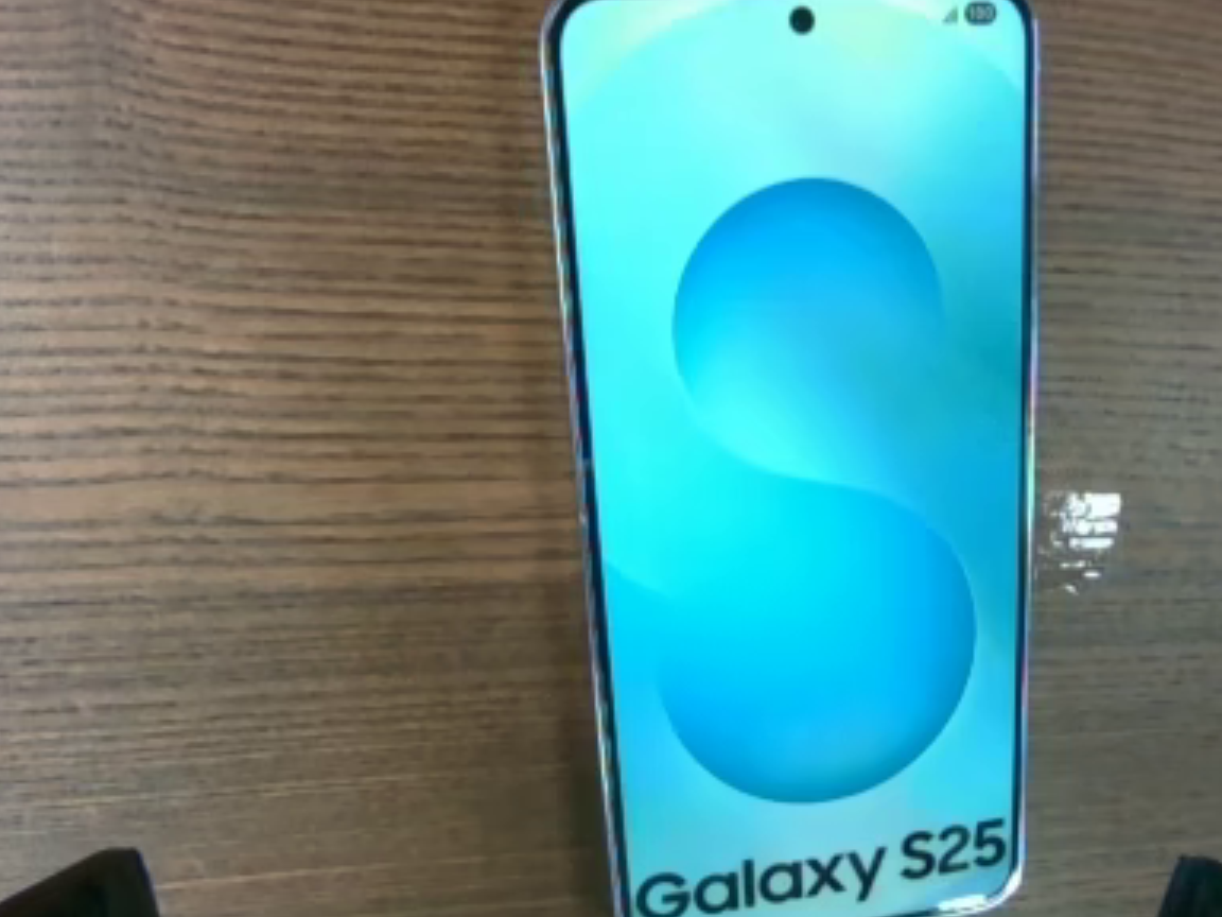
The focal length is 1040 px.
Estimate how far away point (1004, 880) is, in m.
0.176
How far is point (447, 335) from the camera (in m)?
0.147
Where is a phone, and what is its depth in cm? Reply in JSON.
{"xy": [787, 116], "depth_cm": 14.1}
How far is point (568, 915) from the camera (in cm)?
17.1
